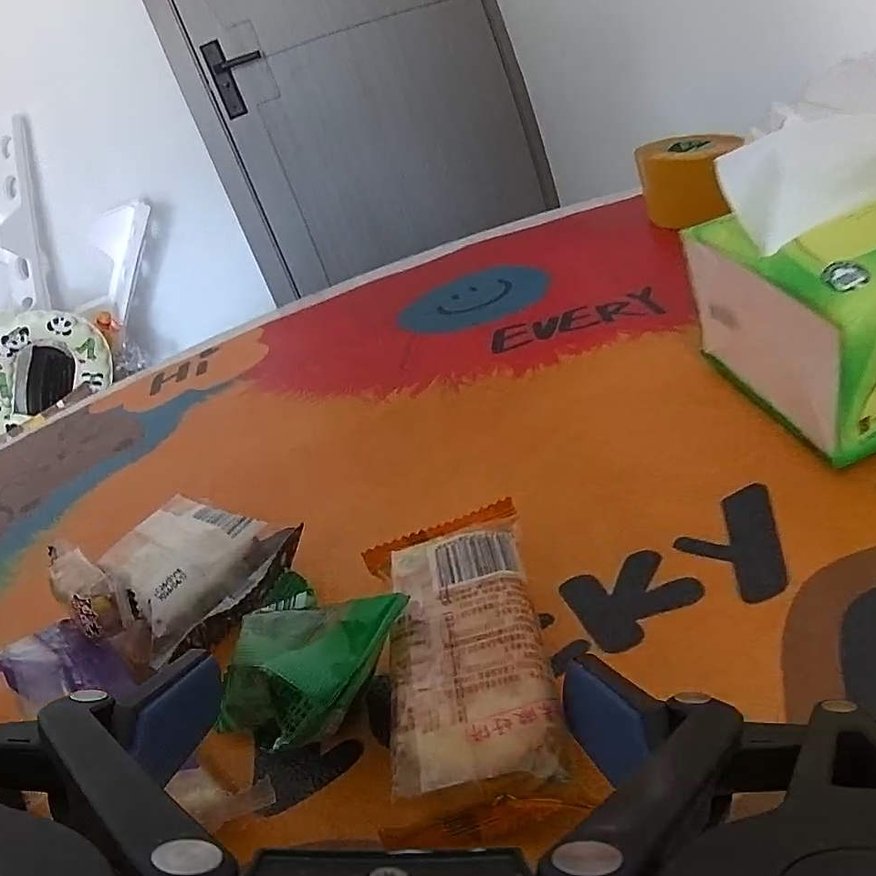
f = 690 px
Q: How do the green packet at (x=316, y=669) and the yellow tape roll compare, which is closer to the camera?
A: The green packet.
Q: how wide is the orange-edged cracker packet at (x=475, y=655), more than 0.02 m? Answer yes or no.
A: Yes.
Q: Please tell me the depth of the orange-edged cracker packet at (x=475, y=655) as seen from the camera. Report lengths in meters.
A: 0.155 m.
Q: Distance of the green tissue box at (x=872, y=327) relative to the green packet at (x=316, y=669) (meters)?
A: 0.180 m.
